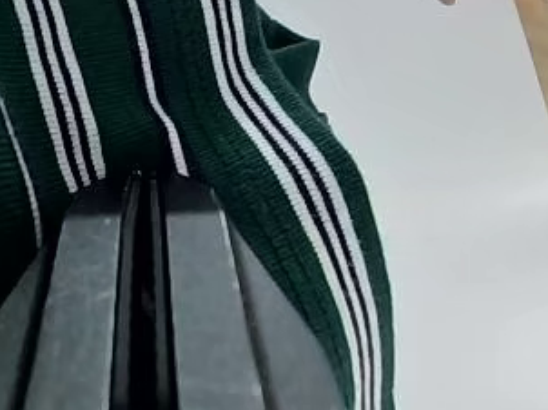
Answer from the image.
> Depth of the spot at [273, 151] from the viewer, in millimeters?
The depth is 123 millimeters.
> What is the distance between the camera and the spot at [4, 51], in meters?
Its depth is about 0.087 meters.
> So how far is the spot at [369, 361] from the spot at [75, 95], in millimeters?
That's roughly 87 millimeters.
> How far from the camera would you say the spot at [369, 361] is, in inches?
The spot at [369, 361] sits about 5.3 inches away.
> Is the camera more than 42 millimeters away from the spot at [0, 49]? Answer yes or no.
yes
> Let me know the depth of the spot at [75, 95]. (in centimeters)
Somewhere near 9.8 centimeters.
